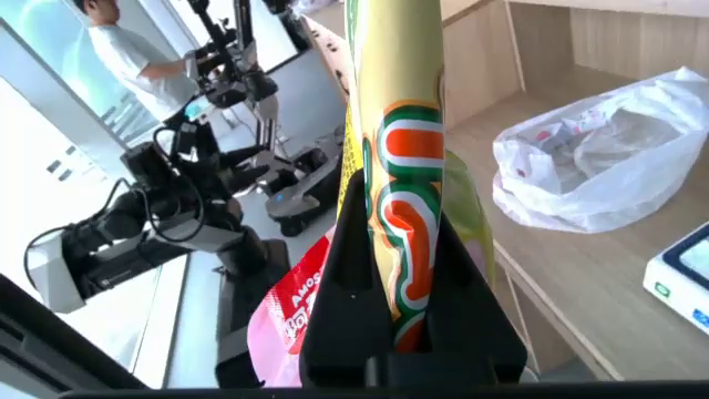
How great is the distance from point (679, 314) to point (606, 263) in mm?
97

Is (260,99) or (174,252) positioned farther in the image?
(260,99)

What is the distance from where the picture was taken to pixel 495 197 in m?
0.670

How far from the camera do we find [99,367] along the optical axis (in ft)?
1.068

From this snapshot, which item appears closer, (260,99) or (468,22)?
(468,22)

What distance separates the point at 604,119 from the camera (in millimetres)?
608

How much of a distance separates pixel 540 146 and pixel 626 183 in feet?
0.727

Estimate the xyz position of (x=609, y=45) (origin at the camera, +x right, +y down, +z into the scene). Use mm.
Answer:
(543, -323, 762)

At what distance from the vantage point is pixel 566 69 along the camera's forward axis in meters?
0.878

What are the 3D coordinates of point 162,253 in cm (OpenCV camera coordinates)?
(-32.4, 9.2, 61.8)

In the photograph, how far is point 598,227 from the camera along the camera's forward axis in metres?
0.533

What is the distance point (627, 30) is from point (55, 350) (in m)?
0.991

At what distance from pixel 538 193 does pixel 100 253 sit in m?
0.715

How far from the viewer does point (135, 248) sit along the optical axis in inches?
23.77

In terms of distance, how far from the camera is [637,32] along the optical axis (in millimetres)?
687

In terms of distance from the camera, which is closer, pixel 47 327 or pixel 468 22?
pixel 47 327

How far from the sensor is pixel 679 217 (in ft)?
1.641
